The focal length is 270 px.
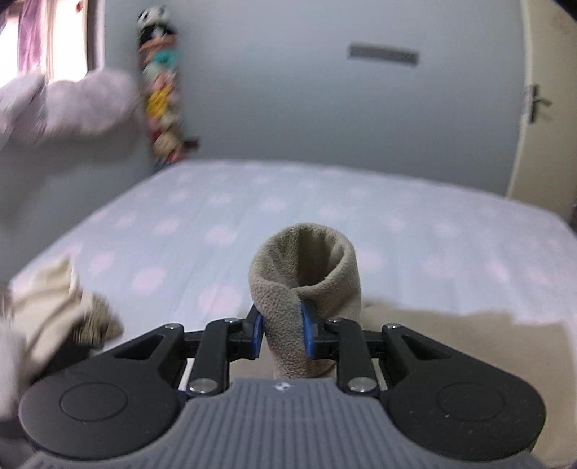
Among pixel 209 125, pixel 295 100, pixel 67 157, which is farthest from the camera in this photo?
pixel 209 125

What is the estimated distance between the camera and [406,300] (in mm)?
369

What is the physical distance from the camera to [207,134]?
5.583 feet

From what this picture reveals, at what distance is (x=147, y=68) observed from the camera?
1.306m

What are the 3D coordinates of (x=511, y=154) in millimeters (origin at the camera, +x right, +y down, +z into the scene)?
(1327, -515, 1124)

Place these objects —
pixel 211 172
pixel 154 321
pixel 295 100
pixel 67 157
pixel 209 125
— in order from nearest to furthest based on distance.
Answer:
pixel 154 321, pixel 211 172, pixel 67 157, pixel 295 100, pixel 209 125

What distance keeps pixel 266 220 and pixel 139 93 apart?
4.840 ft

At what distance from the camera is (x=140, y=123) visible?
154.3 cm

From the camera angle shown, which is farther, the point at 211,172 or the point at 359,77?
the point at 359,77

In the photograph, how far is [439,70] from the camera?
3.584 feet

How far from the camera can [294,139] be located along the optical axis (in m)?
1.568

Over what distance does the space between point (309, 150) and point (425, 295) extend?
1.360 metres

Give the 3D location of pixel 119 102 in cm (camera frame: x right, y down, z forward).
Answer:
(-95.2, -79.2, 117.0)

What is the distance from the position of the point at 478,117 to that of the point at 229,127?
5.087ft

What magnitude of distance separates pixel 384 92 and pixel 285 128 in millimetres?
634

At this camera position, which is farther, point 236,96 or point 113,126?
point 236,96

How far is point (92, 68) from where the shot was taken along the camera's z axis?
107.7 centimetres

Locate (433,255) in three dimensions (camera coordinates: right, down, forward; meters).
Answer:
(0.277, 0.026, 0.461)

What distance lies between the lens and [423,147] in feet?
4.393

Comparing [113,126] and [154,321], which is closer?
[154,321]

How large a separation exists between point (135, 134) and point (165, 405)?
1943 millimetres

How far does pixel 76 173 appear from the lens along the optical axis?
1.153 meters

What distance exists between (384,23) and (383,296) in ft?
4.924
